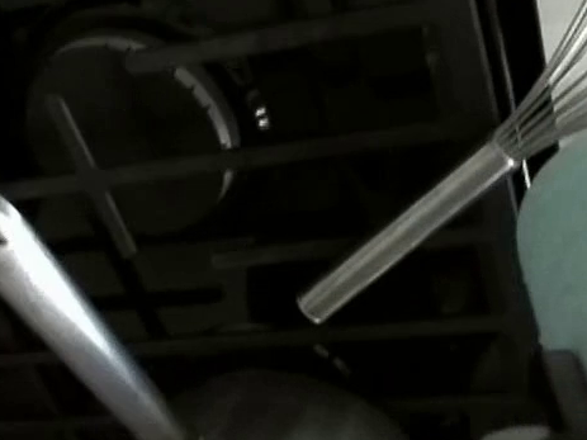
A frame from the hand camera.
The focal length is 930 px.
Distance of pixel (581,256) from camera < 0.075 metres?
No.
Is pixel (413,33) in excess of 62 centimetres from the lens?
No.
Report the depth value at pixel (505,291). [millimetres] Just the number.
429
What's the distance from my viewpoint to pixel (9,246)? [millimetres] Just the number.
346
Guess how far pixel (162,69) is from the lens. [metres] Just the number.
0.441
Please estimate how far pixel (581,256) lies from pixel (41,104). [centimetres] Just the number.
35.4
